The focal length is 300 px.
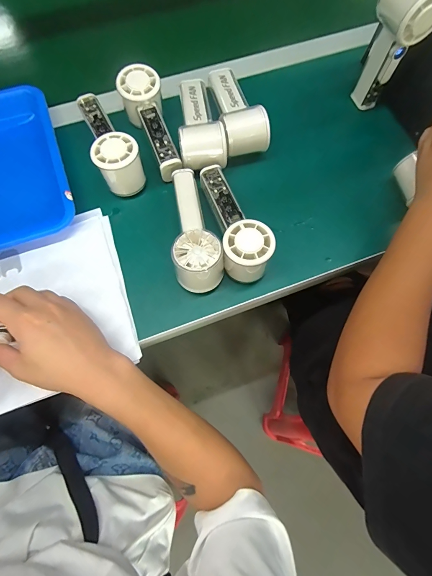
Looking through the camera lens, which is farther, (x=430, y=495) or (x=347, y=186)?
(x=347, y=186)

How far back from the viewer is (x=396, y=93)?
450mm

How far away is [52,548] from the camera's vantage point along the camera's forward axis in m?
0.345

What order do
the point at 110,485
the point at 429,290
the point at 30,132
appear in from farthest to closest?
the point at 30,132, the point at 110,485, the point at 429,290

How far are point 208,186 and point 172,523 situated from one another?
19.69 inches

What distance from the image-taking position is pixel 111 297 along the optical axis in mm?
365

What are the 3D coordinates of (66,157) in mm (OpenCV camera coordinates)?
(-206, -180, 410)

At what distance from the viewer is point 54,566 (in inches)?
12.99

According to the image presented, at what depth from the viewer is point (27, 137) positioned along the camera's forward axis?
48.4cm

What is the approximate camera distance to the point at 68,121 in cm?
45.5

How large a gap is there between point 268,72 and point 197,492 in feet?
1.933

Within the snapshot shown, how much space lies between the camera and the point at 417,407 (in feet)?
0.772

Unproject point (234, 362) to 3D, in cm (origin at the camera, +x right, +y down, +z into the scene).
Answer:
(6.4, 26.1, 104.1)

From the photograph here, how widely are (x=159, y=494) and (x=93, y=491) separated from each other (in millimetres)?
94

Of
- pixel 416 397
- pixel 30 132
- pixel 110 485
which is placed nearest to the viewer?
pixel 416 397

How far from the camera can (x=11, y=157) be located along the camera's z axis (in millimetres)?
493

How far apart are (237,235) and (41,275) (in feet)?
0.808

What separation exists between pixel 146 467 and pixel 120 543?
0.299 feet

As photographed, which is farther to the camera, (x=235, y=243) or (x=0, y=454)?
(x=0, y=454)

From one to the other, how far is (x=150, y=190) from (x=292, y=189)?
198 millimetres

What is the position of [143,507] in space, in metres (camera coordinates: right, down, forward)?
(-0.102, 0.310, 0.422)

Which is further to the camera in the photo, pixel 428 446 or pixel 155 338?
pixel 155 338

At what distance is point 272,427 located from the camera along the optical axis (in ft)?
3.087
